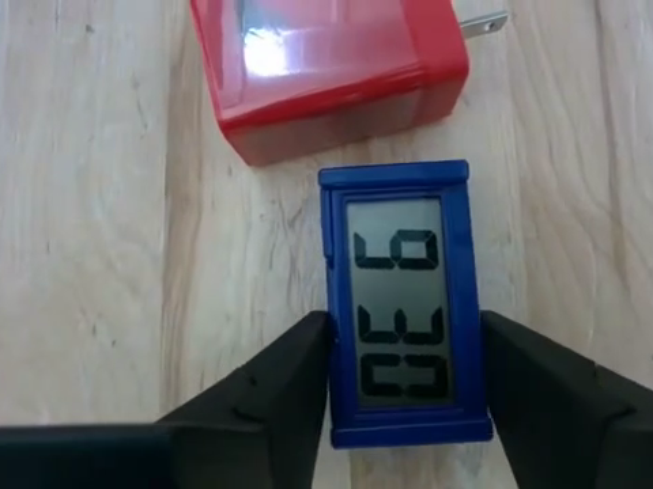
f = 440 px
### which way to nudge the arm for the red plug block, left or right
Left.

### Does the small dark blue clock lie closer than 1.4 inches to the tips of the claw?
Yes.

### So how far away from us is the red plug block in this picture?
3.8 inches.

